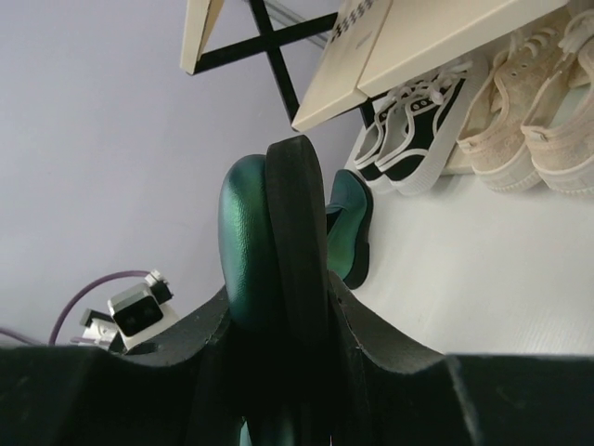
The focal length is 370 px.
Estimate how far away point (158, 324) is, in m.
0.380
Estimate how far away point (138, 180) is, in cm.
87.1
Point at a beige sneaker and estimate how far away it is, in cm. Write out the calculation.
Pixel: (492, 138)
Edge pixels: (493, 190), (521, 36)
Size in pixels = sqrt((521 - 493)^2 + (190 - 36)^2) = 157 px
Actual size: about 16.9 cm
Depth = focal length * actual size / size in pixels = 370 * 16.9 / 157 = 39.8 cm
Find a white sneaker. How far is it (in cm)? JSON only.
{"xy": [421, 127], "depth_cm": 52.9}
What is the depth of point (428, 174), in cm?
53.7
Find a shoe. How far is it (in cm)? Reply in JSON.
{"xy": [349, 211], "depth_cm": 72.6}
